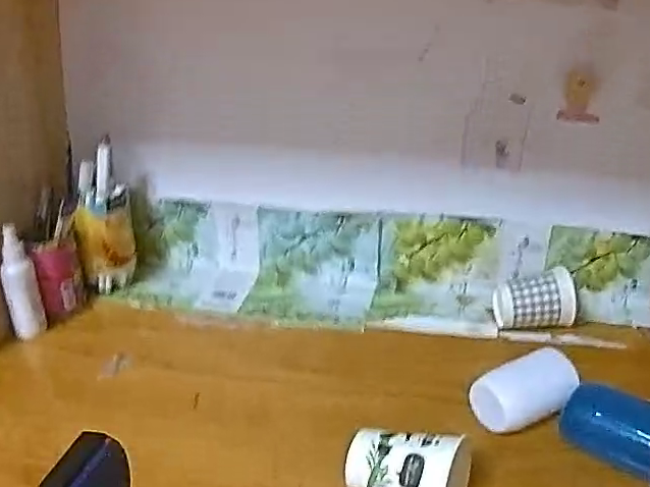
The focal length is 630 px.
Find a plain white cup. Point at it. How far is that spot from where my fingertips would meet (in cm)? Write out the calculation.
Where the fingertips would meet: at (382, 420), depth ≈ 13.1 cm
Plain white cup: at (523, 387), depth ≈ 54.0 cm
Forward = object depth - fingertip depth = 54.0 - 13.1 = 40.9 cm
Right of the fingertips ≈ 12.5 cm
Down from the fingertips ≈ 8.1 cm
Total distance = √(forward² + right² + down²) = √(40.9² + 12.5² + 8.1²) = 43.5 cm
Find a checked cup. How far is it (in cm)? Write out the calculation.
Location: (533, 299)
Edge pixels: (492, 306), (577, 296)
Size in pixels = √((577 - 492)² + (306 - 296)²) = 86 px
True size ≈ 9.8 cm
Depth = focal length × true size / size in pixels = 630 × 9.8 / 86 = 71.8 cm
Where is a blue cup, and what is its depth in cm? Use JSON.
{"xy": [619, 426], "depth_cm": 49.3}
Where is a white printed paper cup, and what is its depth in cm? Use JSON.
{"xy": [409, 474], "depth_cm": 43.7}
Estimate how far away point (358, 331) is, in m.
0.699
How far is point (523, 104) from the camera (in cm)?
67.3
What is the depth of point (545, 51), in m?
0.643
